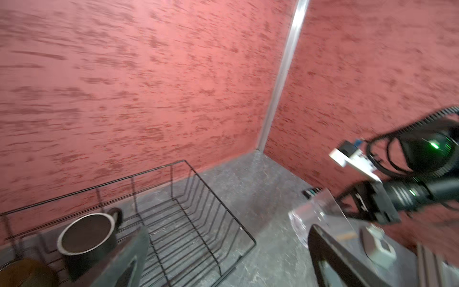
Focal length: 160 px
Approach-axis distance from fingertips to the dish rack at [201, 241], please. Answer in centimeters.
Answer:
About 22.3 cm
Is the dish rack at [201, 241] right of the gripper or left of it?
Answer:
Left
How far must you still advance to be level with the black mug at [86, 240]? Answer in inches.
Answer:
About 4.8 in
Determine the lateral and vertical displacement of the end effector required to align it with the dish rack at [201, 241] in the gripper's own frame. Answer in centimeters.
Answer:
Left: 7.3 cm, then down: 34.9 cm
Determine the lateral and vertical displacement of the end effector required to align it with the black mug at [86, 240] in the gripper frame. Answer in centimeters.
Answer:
Left: 25.4 cm, then down: 19.0 cm
